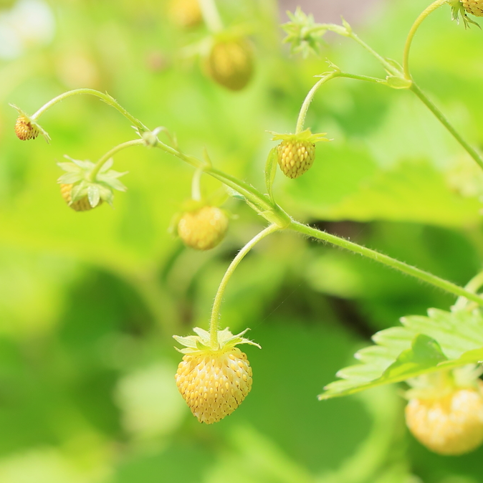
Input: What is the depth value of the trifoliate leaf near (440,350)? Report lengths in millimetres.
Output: 217 millimetres.
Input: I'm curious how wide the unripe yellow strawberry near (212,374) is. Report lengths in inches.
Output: 0.4 inches.
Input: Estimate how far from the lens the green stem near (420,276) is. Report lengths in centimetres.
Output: 21.5 centimetres.
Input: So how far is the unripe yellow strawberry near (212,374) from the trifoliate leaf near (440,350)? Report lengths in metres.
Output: 0.035 metres.
